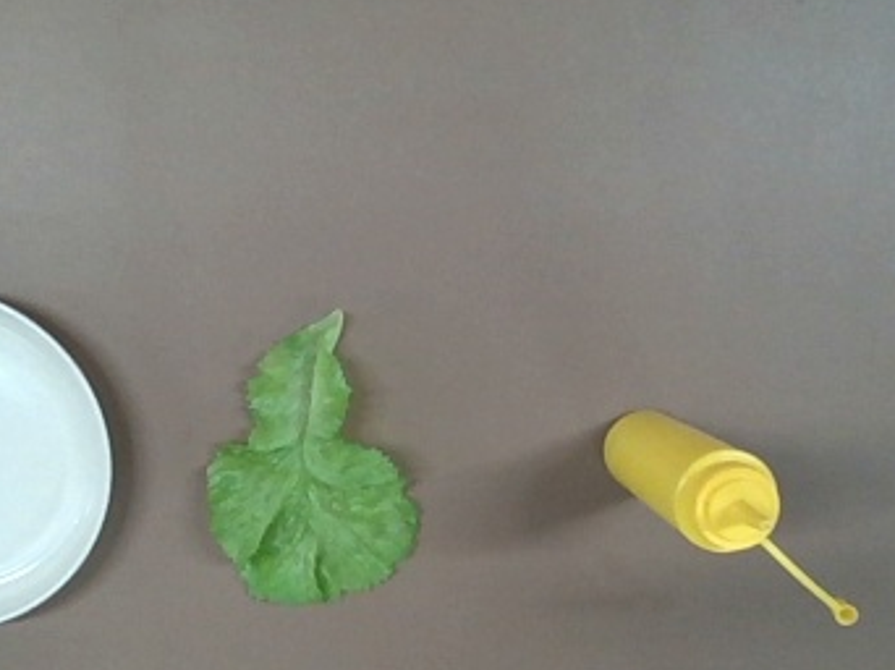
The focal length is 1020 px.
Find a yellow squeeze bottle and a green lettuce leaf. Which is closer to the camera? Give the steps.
Yellow squeeze bottle: at (705, 485), depth ≈ 44.8 cm
Green lettuce leaf: at (310, 509), depth ≈ 58.2 cm
Compare the depths: 44.8 < 58.2
Closer to the camera: yellow squeeze bottle
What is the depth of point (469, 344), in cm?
58.1
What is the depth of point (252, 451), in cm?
58.2
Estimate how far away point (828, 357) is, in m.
0.583
